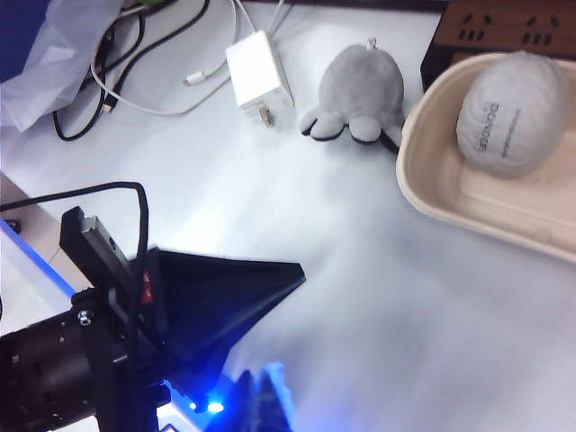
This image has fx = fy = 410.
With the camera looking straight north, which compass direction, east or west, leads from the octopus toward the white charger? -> west
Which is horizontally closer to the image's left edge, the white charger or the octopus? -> the white charger
